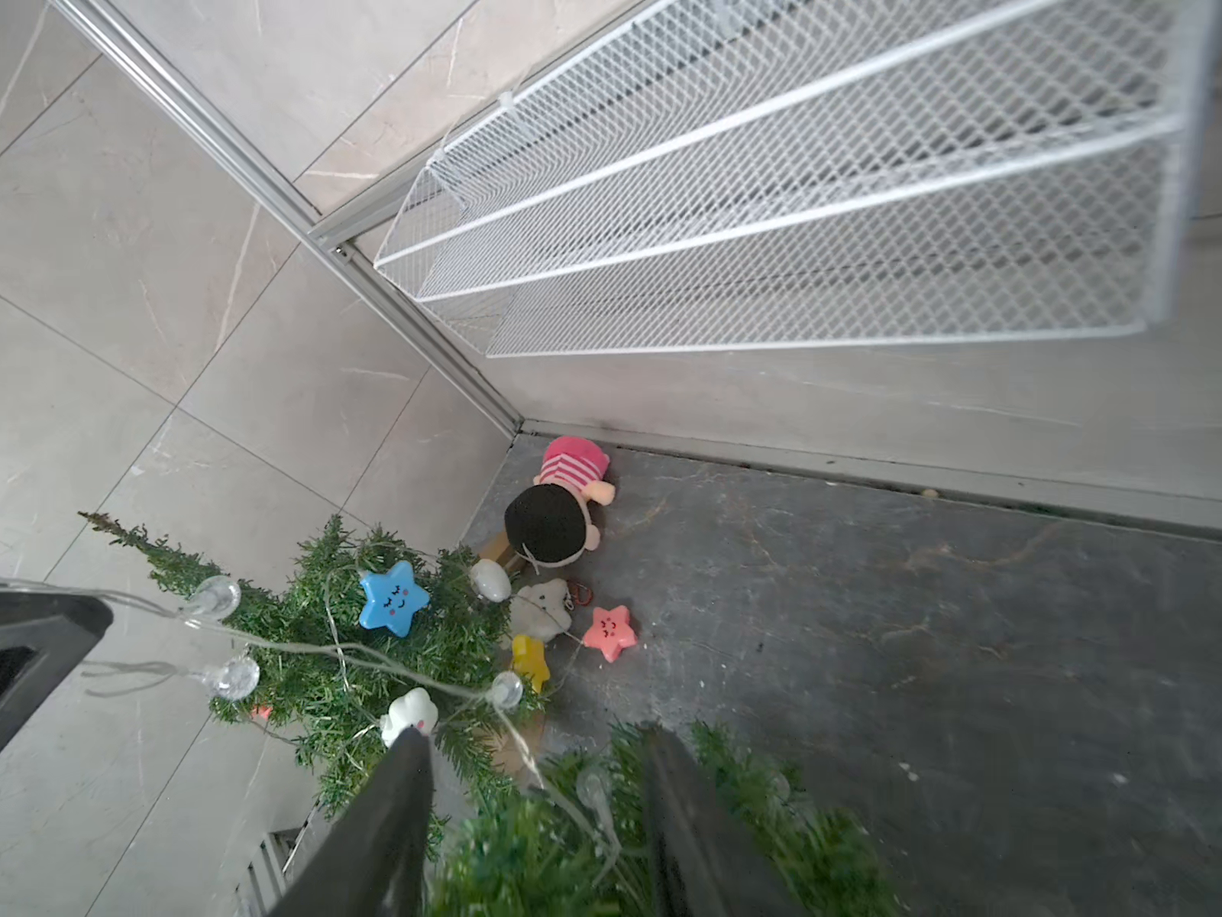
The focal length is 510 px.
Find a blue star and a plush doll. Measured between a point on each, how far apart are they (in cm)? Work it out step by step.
Blue star: pixel (393, 594), depth: about 41.9 cm
Plush doll: pixel (546, 520), depth: about 63.4 cm
Gap in the image plane: about 13.0 cm
Depth gap = 63.4 - 41.9 = 21.5 cm
Distance = sqrt(gap in the image plane^2 + depth gap^2) = sqrt(13.0^2 + 21.5^2) = 25.1 cm
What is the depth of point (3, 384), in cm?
54.5
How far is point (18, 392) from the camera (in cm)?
55.3
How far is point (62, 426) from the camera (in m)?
0.578
